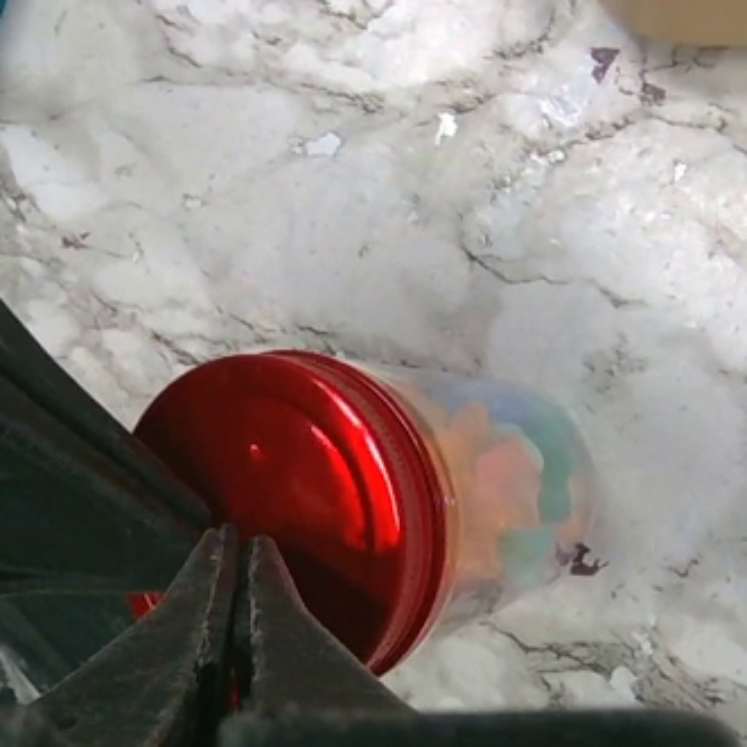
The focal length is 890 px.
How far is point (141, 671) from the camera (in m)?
0.093
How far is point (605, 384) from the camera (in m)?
0.240
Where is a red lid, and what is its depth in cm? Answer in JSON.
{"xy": [299, 447], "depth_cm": 14.7}
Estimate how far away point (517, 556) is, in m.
0.194
